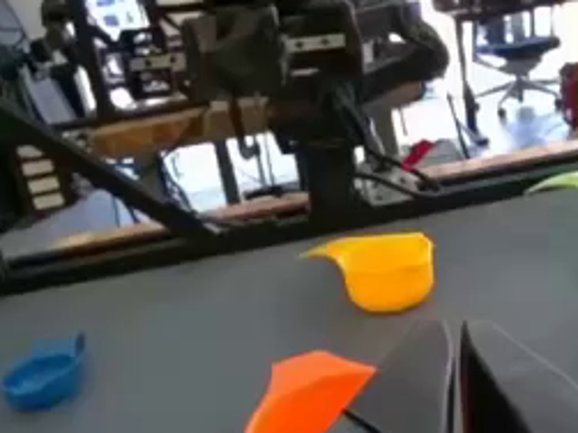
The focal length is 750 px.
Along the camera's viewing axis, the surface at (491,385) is 8.0 cm out.
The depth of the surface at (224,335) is 58.7 cm.
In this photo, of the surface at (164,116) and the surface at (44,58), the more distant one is the surface at (44,58).
